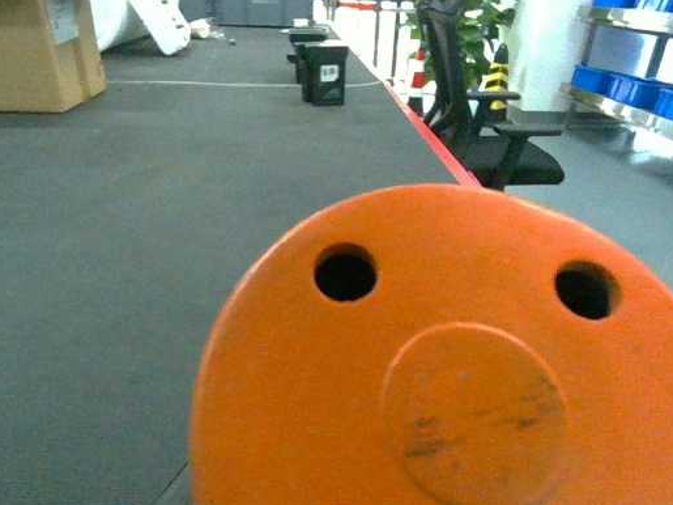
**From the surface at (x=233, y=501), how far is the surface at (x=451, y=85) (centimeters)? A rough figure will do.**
211

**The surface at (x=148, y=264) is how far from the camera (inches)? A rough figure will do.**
23

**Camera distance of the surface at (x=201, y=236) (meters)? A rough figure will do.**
0.65

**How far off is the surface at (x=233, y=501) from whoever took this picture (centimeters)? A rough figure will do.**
6

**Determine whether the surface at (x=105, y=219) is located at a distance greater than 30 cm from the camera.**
Yes

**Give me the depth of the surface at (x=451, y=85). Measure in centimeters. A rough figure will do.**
202

